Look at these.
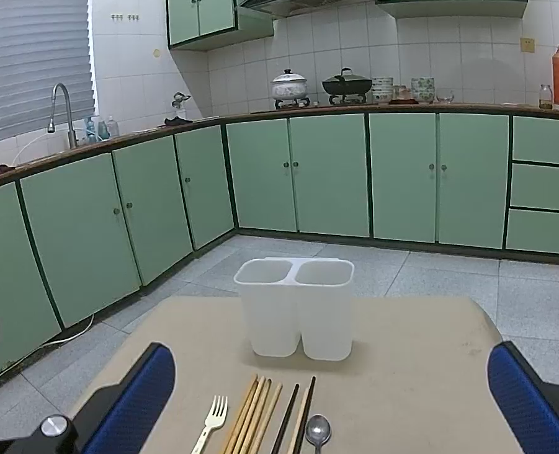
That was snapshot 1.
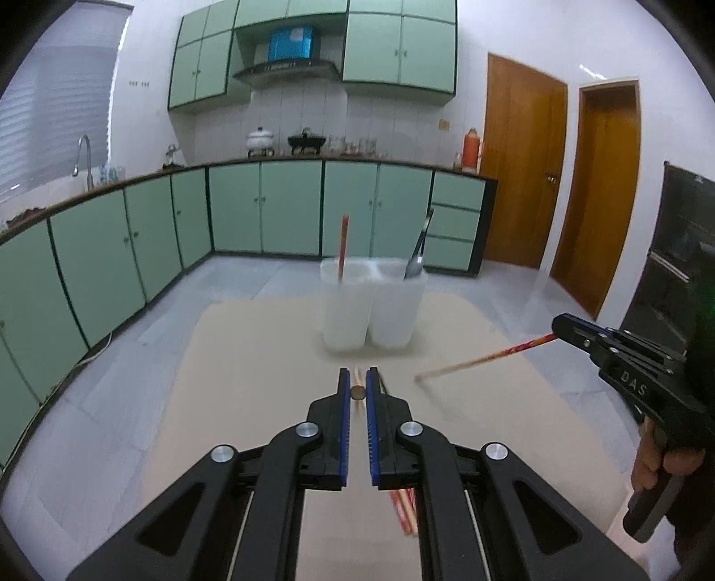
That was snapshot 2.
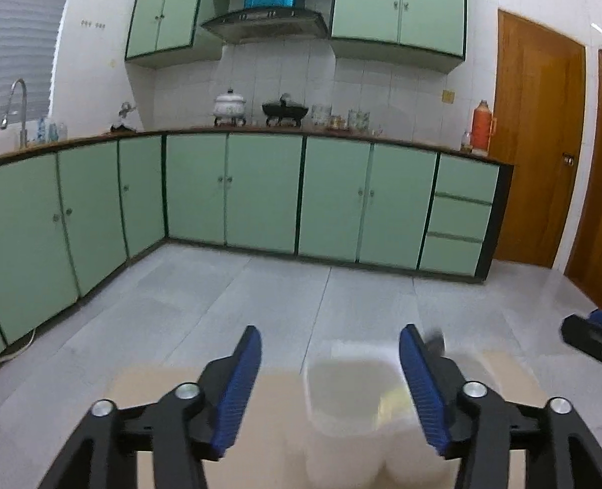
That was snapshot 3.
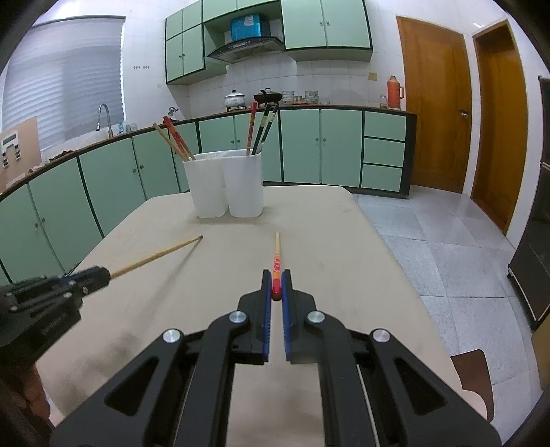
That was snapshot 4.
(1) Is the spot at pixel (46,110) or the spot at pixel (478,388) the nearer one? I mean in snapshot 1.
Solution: The spot at pixel (478,388)
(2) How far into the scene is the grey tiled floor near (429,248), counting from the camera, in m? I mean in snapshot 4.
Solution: 1.04 m
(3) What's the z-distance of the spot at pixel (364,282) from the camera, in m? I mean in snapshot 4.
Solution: 0.24 m
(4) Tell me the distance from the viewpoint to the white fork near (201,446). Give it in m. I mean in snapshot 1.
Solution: 0.37 m
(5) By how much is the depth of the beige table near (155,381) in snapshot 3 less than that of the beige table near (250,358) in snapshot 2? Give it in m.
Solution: 0.06 m
